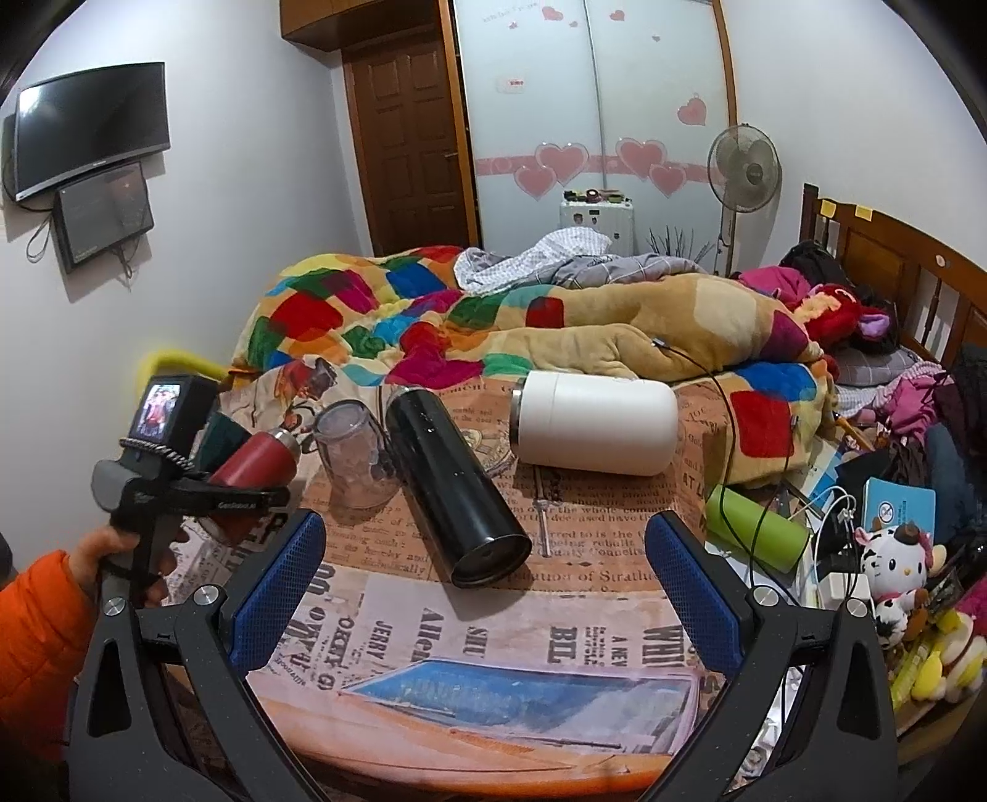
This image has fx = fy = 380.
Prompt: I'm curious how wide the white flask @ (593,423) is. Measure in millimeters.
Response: 80 mm

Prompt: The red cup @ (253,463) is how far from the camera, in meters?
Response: 0.301 m

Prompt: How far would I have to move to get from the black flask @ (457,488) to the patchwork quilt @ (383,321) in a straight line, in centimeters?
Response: 71.5 cm

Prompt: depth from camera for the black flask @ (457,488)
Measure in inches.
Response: 10.6 in

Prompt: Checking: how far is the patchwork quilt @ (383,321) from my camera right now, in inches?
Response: 35.2 in

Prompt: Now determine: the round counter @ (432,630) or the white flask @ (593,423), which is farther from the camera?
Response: the white flask

